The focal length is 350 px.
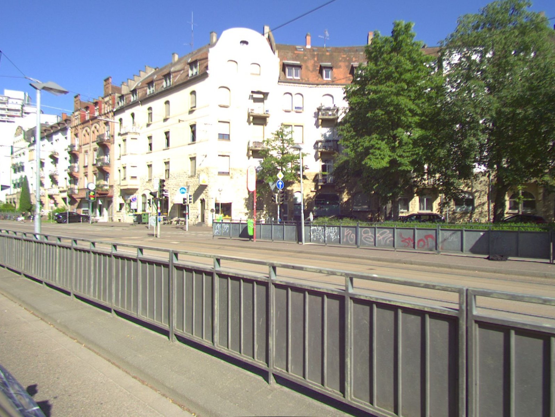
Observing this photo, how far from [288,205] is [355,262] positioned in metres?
26.6

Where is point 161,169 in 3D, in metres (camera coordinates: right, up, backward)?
(-13.65, 4.50, -40.67)

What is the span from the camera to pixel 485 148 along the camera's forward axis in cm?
1823

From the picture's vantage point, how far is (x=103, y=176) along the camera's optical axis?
166 feet

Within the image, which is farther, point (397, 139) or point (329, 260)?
point (397, 139)

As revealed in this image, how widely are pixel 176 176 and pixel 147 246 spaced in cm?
2400

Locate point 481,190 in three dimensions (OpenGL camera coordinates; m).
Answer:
(20.45, 1.77, -34.59)

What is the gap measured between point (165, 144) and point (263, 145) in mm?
12527

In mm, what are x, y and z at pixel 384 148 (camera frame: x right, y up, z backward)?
(6577, 3571, -21321)

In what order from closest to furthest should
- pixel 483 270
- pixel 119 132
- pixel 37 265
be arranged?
1. pixel 37 265
2. pixel 483 270
3. pixel 119 132

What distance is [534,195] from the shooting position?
32686 millimetres

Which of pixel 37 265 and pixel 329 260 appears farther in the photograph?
pixel 329 260

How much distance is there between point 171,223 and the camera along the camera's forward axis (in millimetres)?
38863

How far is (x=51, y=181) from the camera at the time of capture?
208 feet

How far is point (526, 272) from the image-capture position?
26.4ft

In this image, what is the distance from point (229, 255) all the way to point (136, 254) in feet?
11.3

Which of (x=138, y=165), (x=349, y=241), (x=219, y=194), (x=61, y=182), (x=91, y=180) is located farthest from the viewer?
(x=61, y=182)

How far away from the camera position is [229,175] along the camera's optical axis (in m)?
35.6

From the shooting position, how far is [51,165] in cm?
6646

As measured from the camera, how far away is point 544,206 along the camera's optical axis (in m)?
32.1

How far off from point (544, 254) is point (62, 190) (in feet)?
228

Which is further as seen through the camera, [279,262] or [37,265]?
[279,262]

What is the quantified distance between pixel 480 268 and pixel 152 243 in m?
14.2
